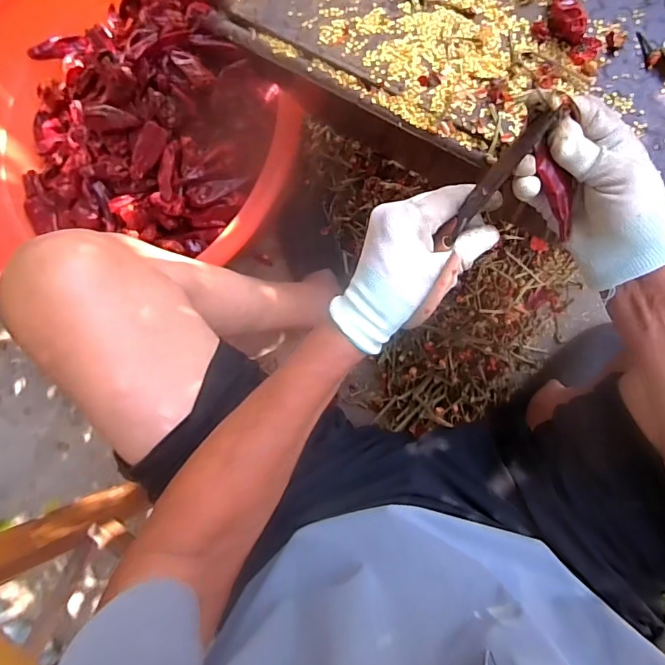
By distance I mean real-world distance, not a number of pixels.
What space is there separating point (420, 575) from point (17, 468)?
0.899 meters

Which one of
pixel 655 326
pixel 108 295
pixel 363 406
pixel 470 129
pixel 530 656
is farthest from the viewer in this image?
pixel 363 406

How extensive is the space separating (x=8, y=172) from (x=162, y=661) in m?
0.840

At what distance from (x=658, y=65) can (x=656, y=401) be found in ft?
0.880

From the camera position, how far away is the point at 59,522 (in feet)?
2.197

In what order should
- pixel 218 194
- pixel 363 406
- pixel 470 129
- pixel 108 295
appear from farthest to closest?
pixel 363 406, pixel 218 194, pixel 108 295, pixel 470 129

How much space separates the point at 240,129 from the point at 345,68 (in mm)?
305

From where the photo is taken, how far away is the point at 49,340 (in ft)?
1.356

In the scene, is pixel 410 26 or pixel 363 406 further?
pixel 363 406

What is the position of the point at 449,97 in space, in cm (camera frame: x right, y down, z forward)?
(9.9, -20.0, 35.9)

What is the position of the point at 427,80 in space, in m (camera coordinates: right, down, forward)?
(0.081, -0.217, 0.364)

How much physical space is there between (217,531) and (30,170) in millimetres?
775

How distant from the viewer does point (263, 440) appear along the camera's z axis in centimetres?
34.5

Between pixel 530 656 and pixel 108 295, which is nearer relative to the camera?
pixel 530 656

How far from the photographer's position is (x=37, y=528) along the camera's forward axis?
2.099 feet

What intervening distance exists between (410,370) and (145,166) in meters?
0.479

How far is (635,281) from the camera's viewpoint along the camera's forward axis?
277mm

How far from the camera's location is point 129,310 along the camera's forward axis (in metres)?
0.426

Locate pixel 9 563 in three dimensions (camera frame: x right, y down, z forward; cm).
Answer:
(-32.8, 23.3, 59.5)

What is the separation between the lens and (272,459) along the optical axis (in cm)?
35.2

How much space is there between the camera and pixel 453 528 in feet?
1.237

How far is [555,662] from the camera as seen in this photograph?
242 millimetres

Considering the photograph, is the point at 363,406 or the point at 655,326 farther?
the point at 363,406
